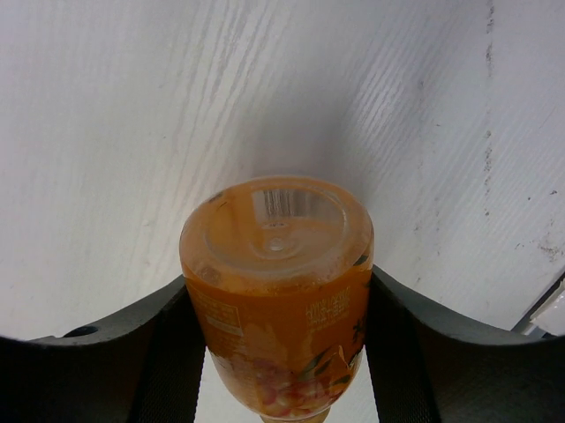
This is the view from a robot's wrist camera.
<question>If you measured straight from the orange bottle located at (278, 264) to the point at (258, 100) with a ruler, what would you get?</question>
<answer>7.5 centimetres</answer>
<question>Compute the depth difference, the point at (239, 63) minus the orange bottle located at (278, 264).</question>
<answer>3.2 centimetres</answer>
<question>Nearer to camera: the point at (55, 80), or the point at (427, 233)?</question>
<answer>the point at (55, 80)</answer>
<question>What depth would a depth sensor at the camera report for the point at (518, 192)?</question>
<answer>16.5 centimetres</answer>
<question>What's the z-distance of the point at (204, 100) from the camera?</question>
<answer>14.7 centimetres</answer>
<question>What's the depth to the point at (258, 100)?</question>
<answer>14.7 centimetres</answer>
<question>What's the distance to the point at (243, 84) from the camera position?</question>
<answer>14.4 centimetres</answer>
